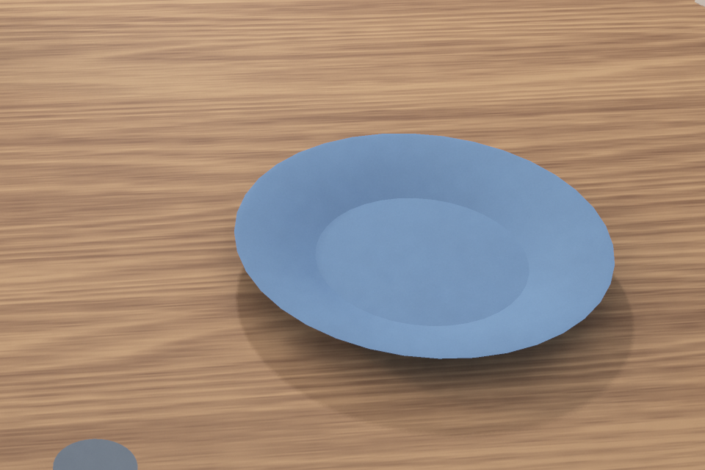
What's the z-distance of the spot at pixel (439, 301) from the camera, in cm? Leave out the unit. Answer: 107.7
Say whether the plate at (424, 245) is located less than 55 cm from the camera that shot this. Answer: No.
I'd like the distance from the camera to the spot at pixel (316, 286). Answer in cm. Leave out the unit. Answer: 107.3
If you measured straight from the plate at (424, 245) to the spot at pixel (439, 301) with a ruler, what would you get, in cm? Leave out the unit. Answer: 4.4
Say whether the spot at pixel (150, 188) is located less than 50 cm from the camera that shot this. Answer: No.
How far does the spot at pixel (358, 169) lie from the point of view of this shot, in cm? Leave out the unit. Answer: 114.8
